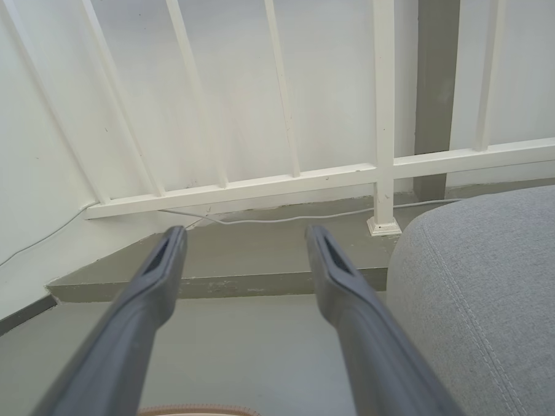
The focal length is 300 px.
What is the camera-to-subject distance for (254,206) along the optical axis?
1.026 meters

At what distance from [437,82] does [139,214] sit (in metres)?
0.934

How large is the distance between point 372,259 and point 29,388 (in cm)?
85.4

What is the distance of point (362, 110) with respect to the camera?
0.895 metres

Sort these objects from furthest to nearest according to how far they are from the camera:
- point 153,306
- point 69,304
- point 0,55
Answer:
point 69,304 → point 0,55 → point 153,306

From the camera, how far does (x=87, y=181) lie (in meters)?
0.813

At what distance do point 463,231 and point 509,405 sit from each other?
0.189 metres

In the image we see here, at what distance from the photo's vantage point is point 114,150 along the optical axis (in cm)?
84.7

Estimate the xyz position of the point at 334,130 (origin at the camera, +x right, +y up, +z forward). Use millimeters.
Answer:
(167, 231, 926)

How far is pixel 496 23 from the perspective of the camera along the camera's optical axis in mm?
578

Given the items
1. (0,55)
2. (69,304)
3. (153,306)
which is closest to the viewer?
(153,306)

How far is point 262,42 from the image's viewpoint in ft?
2.652

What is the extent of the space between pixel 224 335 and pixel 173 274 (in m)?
0.649

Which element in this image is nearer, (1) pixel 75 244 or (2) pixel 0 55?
(2) pixel 0 55

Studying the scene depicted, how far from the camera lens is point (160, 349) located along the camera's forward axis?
0.659 metres

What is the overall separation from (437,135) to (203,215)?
73.5 centimetres

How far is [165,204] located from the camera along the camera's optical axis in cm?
80.1

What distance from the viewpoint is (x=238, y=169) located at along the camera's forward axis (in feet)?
3.274

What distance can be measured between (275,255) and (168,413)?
44.3cm

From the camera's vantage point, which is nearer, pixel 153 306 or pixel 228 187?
pixel 153 306

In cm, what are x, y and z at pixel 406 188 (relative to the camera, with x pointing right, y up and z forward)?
(38.5, 5.8, 95.7)

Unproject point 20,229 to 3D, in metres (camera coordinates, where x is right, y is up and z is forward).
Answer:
(-0.713, -0.060, 0.730)
